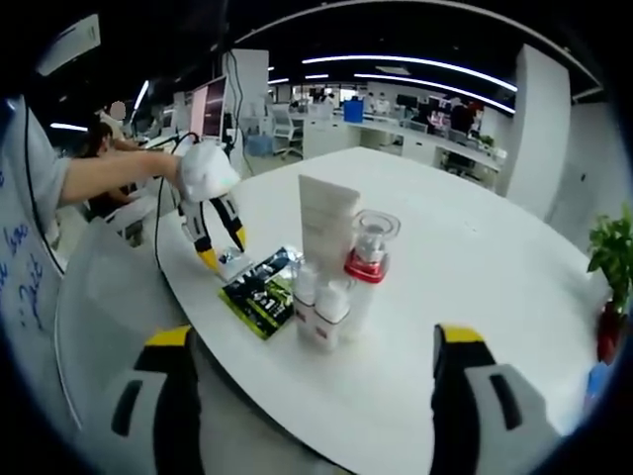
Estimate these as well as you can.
Of the two, the tall white tube @ [326, 223] and the spot at pixel [411, 190], the farther is the spot at pixel [411, 190].
From the camera's viewpoint, the closer of the spot at pixel [316, 198] and the spot at pixel [308, 362] is the spot at pixel [316, 198].
Along the camera's viewing axis, the spot at pixel [184, 162] is 21.0 centimetres out.
The distance from the camera to the spot at pixel [304, 228] is 20.3 centimetres.
The spot at pixel [345, 147] lies at roughly 264.6 centimetres from the camera.
